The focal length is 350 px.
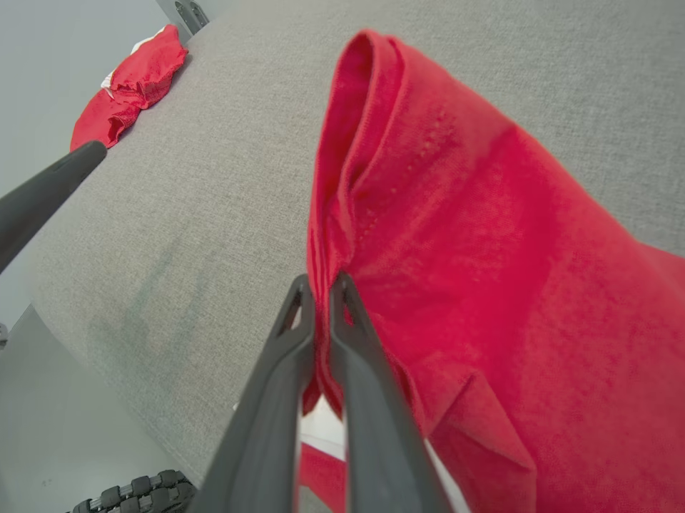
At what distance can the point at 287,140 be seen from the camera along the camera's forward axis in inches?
11.09

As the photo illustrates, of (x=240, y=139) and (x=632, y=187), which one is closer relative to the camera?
(x=632, y=187)

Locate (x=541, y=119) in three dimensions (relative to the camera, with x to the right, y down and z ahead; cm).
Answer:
(11.6, -8.0, 21.4)

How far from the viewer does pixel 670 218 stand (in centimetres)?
16.9

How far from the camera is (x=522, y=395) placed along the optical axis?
0.143 meters

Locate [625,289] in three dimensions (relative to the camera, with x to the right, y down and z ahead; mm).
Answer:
(106, 12, 139)

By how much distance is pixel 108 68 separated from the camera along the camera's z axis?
0.773 meters

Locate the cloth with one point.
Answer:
(466, 257)

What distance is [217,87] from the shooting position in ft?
1.202

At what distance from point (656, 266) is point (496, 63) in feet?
0.559

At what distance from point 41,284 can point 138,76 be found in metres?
0.276

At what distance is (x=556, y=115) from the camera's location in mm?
212

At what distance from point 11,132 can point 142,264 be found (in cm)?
68.8

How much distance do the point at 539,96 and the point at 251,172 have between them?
0.203 m

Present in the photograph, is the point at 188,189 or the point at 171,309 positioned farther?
the point at 188,189

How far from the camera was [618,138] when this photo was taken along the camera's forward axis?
0.194 metres

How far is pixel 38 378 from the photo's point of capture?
78.0cm

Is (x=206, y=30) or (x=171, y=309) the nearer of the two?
(x=171, y=309)
